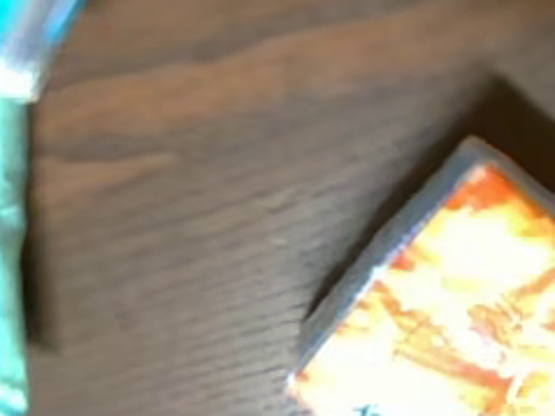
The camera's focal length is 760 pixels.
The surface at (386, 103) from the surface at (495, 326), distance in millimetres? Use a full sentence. From the surface at (386, 103) to the surface at (495, 326) it is 60 mm.
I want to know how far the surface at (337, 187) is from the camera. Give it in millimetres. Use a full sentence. The range from the camera to the surface at (337, 187) is 189 mm.
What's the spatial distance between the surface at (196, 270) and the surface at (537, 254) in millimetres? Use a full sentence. The surface at (537, 254) lies at a distance from the surface at (196, 270) of about 94 mm.
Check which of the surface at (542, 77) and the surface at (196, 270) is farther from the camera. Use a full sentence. As for the surface at (542, 77) and the surface at (196, 270), the farther away is the surface at (196, 270).
